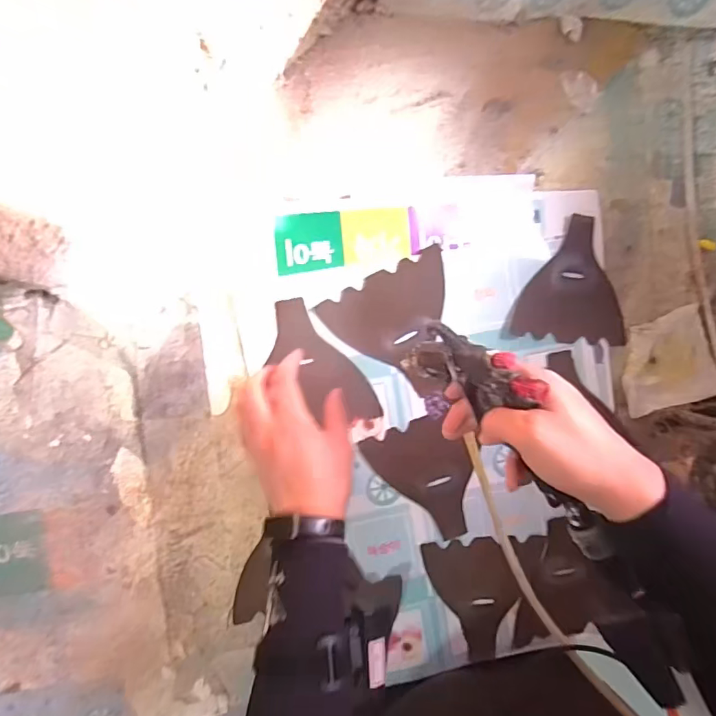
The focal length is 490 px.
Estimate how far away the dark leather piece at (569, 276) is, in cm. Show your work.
Endpoints: (572, 214), (571, 344)
Real span ~ 14.2 cm
Span in the image = sqrt((572 - 571)**2 + (344 - 214)**2) = 130 px
Distance = focal length * real span / span in the image = 490 * 14.2 / 130 = 53.5 cm
